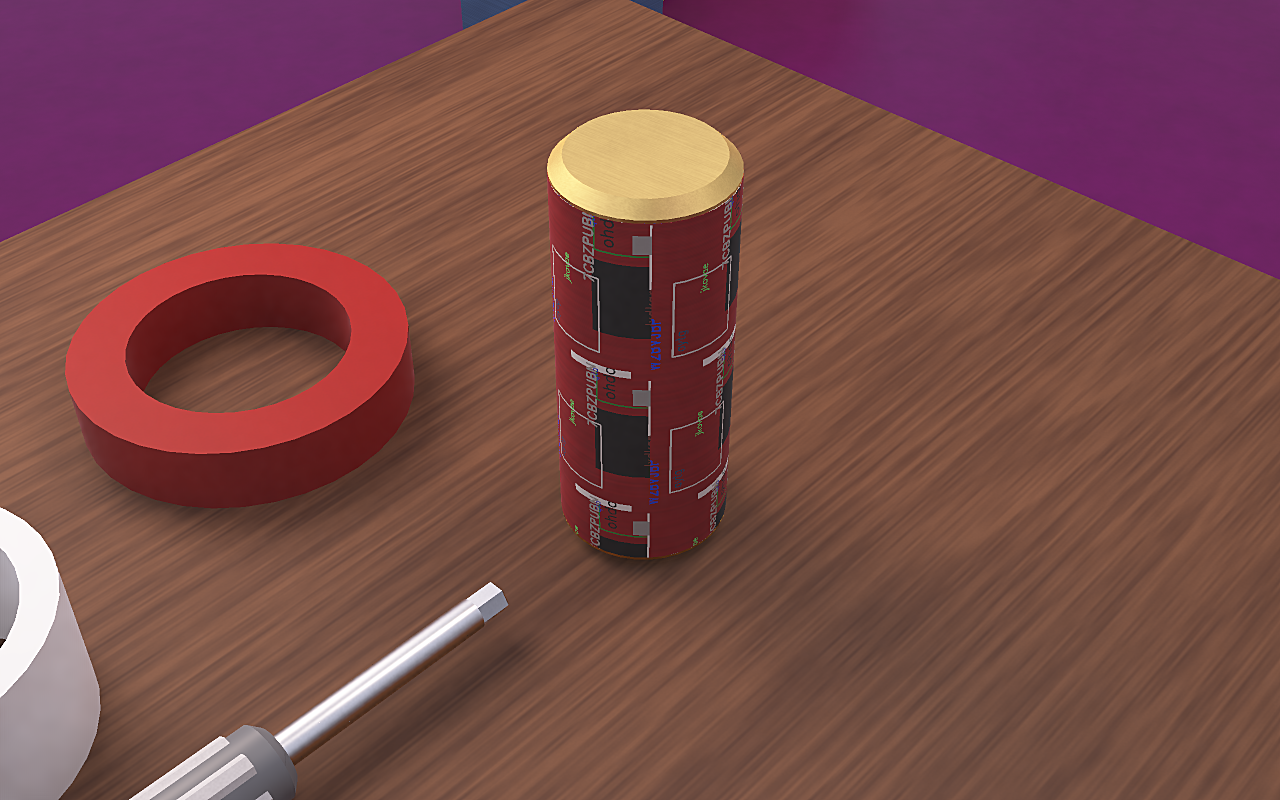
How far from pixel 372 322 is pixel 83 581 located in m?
0.13

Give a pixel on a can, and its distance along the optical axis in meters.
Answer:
[644, 327], 0.416 meters

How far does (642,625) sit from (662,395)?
0.07m

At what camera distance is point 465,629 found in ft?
1.45

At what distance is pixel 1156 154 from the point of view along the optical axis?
2202 mm

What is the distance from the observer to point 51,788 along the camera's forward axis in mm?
410

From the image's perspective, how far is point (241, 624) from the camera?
0.46 m

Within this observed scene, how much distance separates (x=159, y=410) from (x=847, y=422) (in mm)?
230

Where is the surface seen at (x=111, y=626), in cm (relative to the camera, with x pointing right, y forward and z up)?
(-15.8, 46.0, -6.8)

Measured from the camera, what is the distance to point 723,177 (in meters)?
0.40

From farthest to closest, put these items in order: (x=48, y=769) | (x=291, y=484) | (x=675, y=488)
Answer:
(x=291, y=484) → (x=675, y=488) → (x=48, y=769)

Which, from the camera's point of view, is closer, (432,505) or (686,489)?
(686,489)

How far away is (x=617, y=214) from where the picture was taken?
395 mm

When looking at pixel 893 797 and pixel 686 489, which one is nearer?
pixel 893 797

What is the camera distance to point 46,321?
0.57 meters

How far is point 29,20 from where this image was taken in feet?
8.22

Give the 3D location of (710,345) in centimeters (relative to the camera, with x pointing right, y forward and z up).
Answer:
(2.0, 43.0, 1.5)

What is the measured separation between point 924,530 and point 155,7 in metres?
2.34
